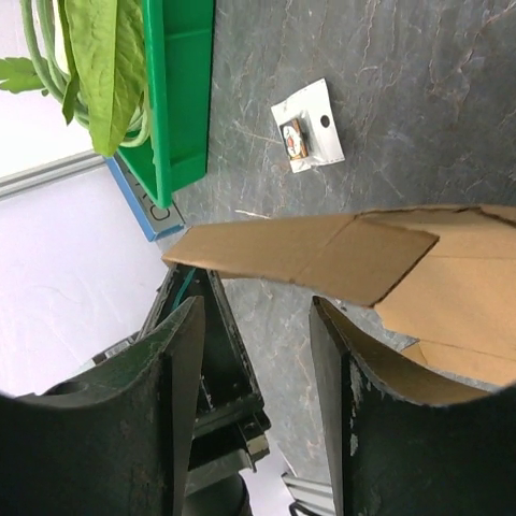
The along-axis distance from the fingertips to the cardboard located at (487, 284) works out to 4.5 cm.
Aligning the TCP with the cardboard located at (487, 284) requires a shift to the right.
